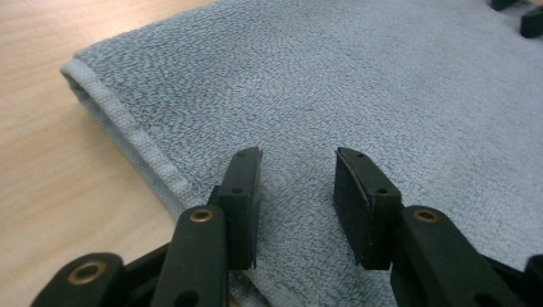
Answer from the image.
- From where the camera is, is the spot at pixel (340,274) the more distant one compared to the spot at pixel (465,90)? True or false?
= false
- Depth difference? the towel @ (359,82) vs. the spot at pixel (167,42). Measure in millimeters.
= 42
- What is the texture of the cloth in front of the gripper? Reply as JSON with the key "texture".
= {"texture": "fuzzy, looped pile"}
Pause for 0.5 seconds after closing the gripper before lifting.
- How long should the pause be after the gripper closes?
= 0.5 seconds
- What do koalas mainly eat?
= Koalas mainly eat eucalyptus leaves.
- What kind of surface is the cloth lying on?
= A light wood-grain surface
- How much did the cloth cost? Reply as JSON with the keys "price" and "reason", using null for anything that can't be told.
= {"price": null, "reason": "The photo doesn't show what the cloth cost."}
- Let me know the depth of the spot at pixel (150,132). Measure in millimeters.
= 97
